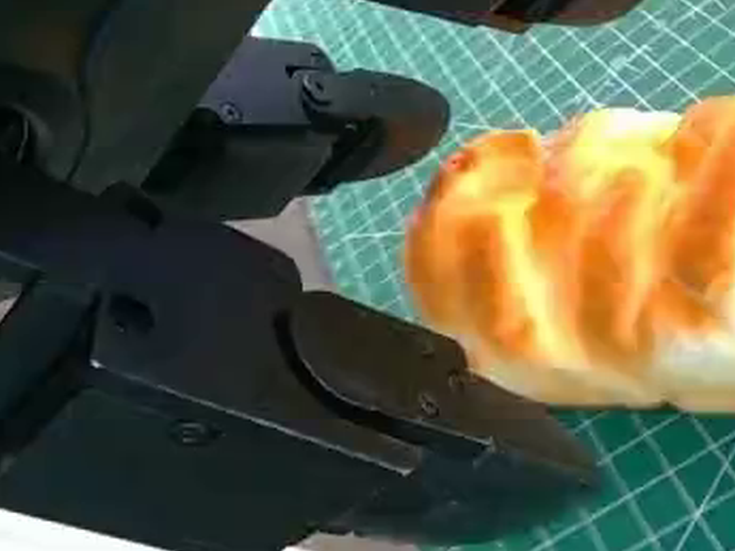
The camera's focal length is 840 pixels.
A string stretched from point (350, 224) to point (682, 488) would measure 14.4cm.
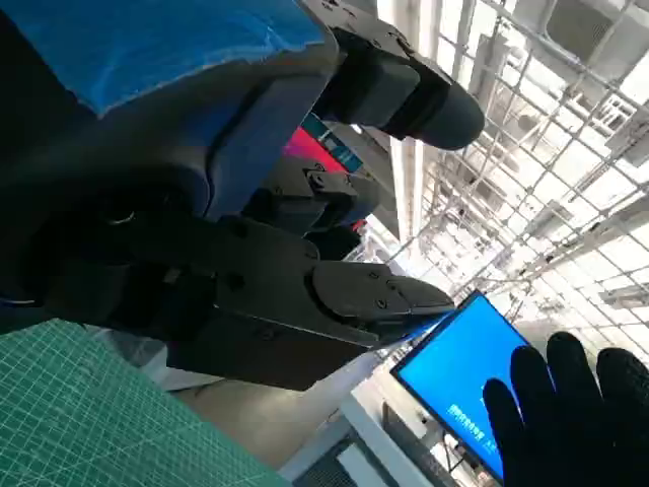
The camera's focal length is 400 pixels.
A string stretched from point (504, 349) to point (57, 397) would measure 108.0cm.
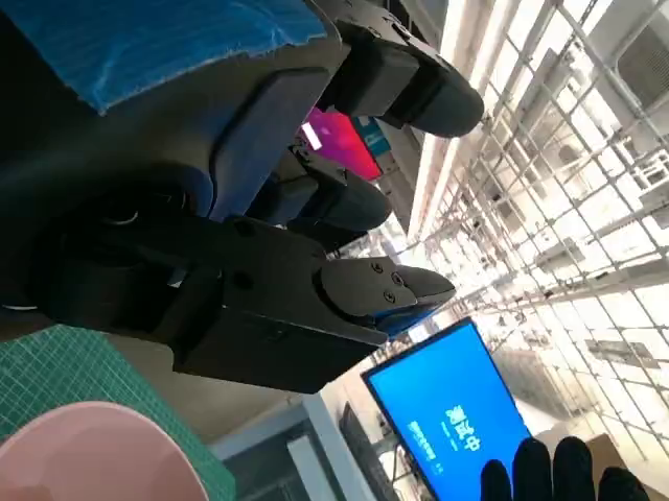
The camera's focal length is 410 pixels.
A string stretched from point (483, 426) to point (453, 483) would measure 18.3cm.
